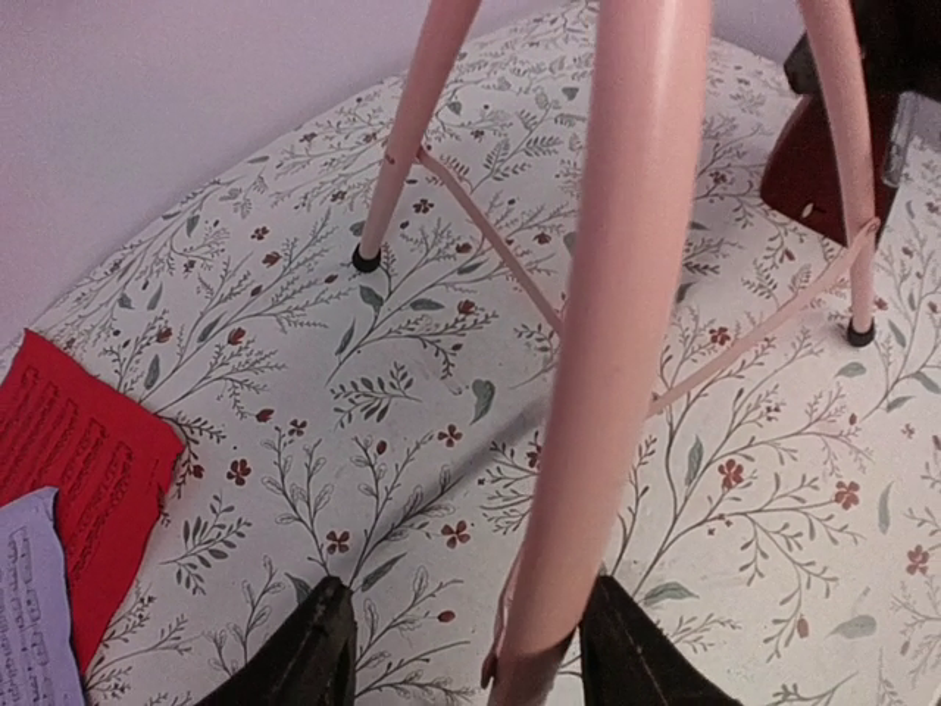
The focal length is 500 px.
(1) Which direction in the picture, left or right, would the red page travel if it were pushed directly away from the gripper?
Solution: left
(2) Which direction in the picture, right or left, would the red page travel if it were pushed directly toward the gripper?
Solution: right
